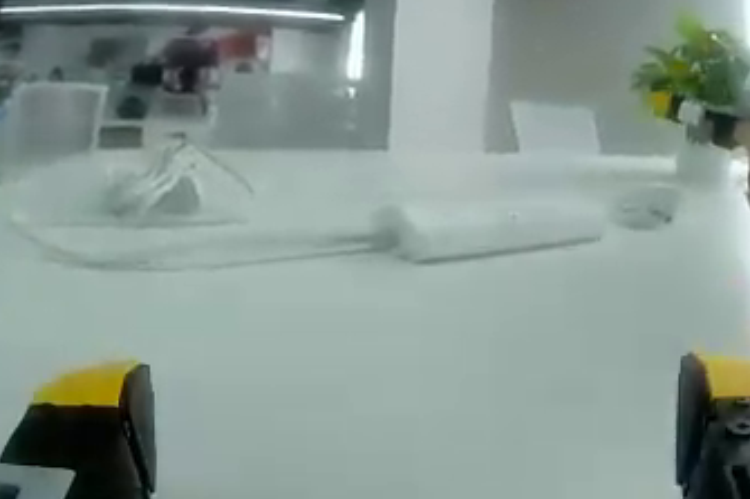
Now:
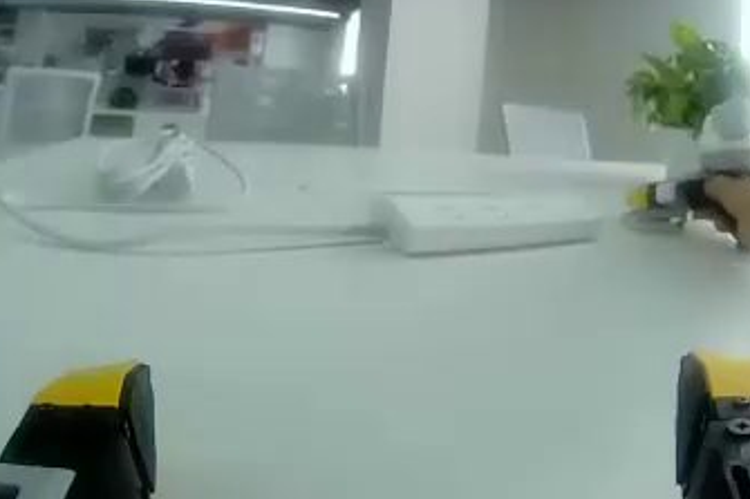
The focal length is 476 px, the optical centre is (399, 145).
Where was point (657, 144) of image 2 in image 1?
[665, 137]
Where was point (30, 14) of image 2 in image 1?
[35, 28]
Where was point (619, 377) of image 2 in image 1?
[621, 379]
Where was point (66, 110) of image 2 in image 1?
[74, 123]
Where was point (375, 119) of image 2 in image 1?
[383, 121]
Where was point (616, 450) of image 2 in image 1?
[616, 455]
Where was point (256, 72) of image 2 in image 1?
[263, 78]
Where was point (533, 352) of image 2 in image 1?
[536, 356]
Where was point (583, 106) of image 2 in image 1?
[590, 101]
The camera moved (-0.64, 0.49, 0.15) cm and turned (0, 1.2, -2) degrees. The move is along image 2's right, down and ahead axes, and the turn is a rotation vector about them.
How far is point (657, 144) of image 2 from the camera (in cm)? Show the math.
In image 1: (665, 137)
Lens distortion: too large to triangulate
Estimated depth ≈ 212.2 cm
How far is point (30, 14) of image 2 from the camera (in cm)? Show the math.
In image 1: (35, 28)
Lens distortion: too large to triangulate
Estimated depth ≈ 328.1 cm
